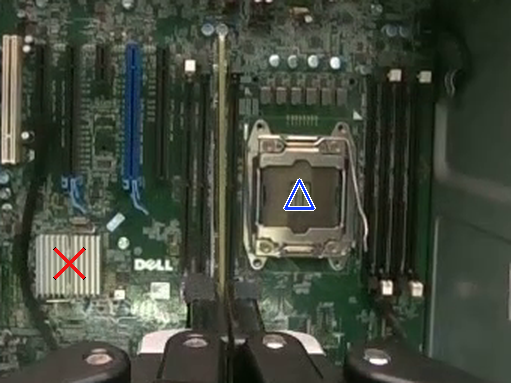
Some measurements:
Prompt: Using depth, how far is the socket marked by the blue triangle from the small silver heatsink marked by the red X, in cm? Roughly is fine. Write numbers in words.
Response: sixteen centimetres

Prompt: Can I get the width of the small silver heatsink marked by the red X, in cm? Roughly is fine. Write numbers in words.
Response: four centimetres

